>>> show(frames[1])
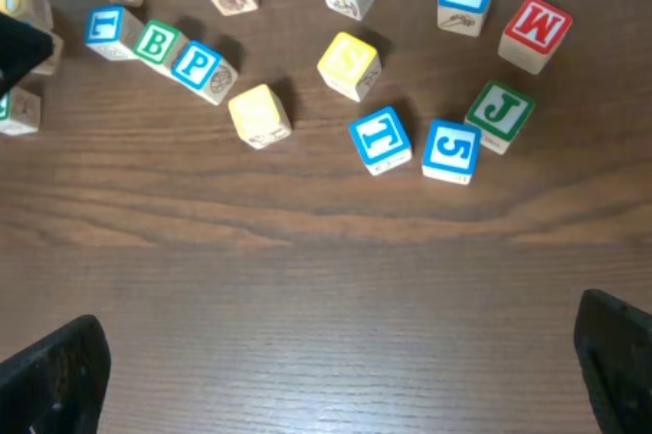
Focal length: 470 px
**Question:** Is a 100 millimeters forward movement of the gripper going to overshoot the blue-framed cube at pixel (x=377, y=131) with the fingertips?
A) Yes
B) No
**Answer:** B

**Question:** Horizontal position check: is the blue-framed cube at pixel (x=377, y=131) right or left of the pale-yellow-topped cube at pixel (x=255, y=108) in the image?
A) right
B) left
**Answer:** A

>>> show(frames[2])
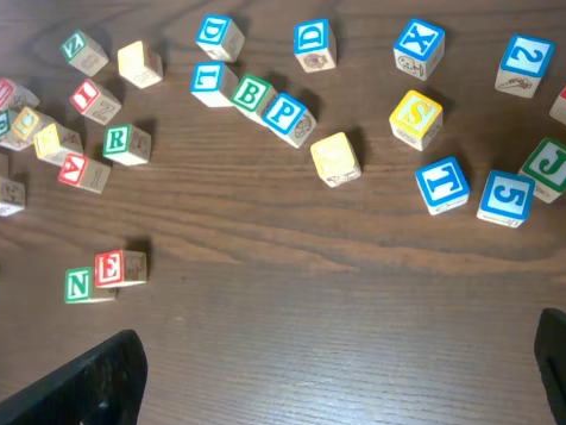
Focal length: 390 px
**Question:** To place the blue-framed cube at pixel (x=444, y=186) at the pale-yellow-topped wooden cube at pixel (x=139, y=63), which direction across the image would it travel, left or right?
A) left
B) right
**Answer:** A

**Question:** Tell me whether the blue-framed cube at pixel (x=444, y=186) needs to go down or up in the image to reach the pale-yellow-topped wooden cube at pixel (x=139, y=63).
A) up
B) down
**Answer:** A

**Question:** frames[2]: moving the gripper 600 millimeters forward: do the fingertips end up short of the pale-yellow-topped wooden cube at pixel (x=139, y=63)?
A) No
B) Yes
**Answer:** A

